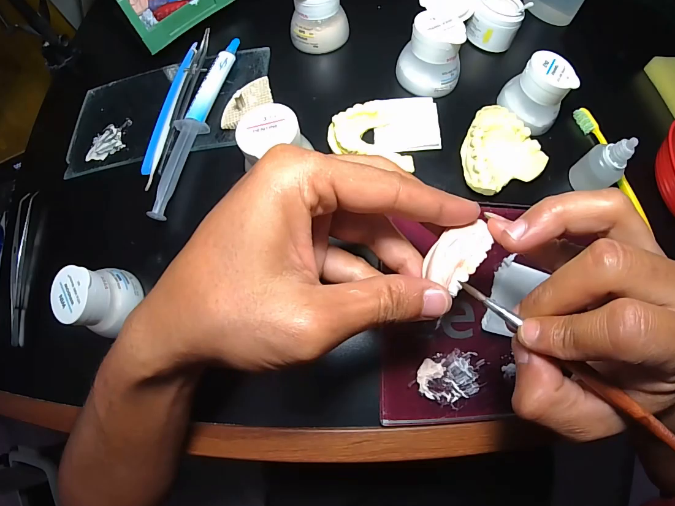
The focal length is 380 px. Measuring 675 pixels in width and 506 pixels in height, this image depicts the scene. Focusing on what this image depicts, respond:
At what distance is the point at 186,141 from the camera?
0.260 meters

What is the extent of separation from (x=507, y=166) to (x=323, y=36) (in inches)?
7.16

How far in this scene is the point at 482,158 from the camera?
24.2 cm

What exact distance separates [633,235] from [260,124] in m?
0.197

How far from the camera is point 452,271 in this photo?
6.36 inches

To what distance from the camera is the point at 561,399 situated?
0.392 ft

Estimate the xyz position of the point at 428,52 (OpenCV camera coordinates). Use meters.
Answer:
(0.061, -0.146, 0.237)

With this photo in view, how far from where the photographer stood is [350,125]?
25.8 cm

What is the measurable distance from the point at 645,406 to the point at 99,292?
29.6 centimetres

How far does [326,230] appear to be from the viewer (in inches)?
7.03

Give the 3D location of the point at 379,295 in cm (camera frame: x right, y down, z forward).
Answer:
(1.6, 1.6, 14.4)

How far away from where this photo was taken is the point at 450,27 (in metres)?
0.224

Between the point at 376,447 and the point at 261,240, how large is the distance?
0.538 ft

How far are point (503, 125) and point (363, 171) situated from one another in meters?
0.165

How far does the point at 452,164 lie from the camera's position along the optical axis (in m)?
0.260

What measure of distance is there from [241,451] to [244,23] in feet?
1.278

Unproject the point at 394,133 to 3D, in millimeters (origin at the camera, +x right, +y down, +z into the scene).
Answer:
(40, -89, 268)

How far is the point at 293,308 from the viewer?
0.420 feet
